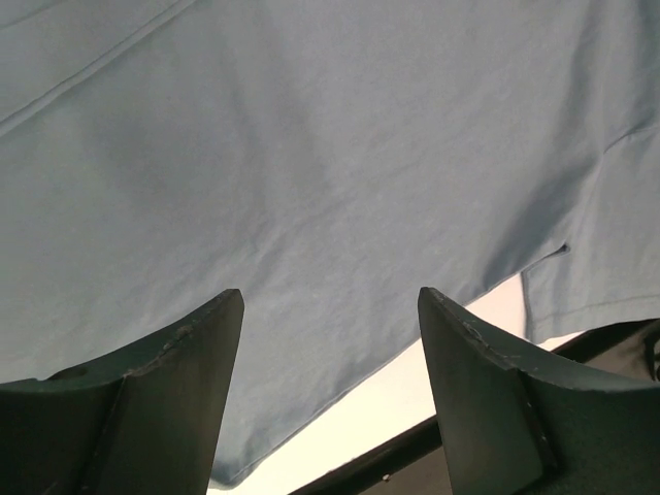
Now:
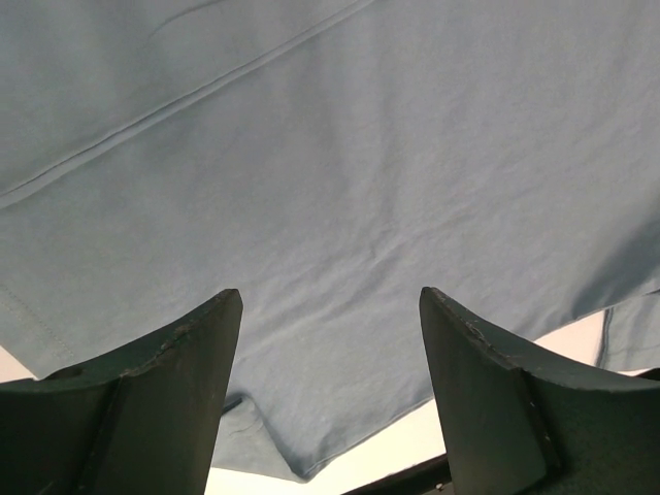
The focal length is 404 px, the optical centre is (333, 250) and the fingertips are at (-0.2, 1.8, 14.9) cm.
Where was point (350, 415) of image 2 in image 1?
[270, 414]
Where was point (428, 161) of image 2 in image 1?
[293, 149]
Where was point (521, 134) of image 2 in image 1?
[386, 111]
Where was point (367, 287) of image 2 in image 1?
[257, 282]
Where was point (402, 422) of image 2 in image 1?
[328, 416]
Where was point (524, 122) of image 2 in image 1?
[387, 99]
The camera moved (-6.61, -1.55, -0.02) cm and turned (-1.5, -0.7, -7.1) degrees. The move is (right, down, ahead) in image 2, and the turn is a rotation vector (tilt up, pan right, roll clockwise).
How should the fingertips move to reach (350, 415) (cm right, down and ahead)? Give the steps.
Match in image 1: (270, 414)
Lens distortion: small
Corrected for the turn = (270, 414) rotated by (1.5, 0.7, 7.1) degrees = (257, 393)
Parallax in x = 257 − 350 = -93 px
Pixels from centre = 257 − 333 = -76 px
Depth = (focal length × move right − pixels from centre × move ahead) / parallax = (404 × (-6.61) − (-76) × (-0.02)) / (-93) = (-2670.44 − 1.52) / (-93) = -2671.96 / (-93) = 28.7 cm
Right of the camera = (x − centre x) × depth / focal length = (350 − 333) × 28.7 / 404 = 1.2 cm
Down from the camera = (y − centre y) × depth / focal length = (415 − 250) × 28.7 / 404 = 11.7 cm
From the fingertips = (right, down, depth) − fingertips = (1.2, 11.7, 28.7) − (-0.2, 1.8, 14.9) = (1.4, 9.9, 13.8) cm
Between the fingers? no
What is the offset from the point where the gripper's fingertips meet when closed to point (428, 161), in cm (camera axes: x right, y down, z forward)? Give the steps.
Match in image 1: (293, 149)
Lens distortion: small
Corrected for the turn = (293, 149) rotated by (1.5, 0.7, 7.1) degrees = (311, 134)
Parallax in x = 311 − 428 = -117 px
Pixels from centre = 311 − 333 = -22 px
Depth = (focal length × move right − pixels from centre × move ahead) / parallax = (404 × (-6.61) − (-22) × (-0.02)) / (-117) = (-2670.44 − 0.44) / (-117) = -2670.88 / (-117) = 22.8 cm
Right of the camera = (x − centre x) × depth / focal length = (428 − 333) × 22.8 / 404 = 5.4 cm
Down from the camera = (y − centre y) × depth / focal length = (161 − 250) × 22.8 / 404 = -5.0 cm
From the fingertips = (right, down, depth) − fingertips = (5.4, -5.0, 22.8) − (-0.2, 1.8, 14.9) = (5.6, -6.8, 7.9) cm
Between the fingers? no
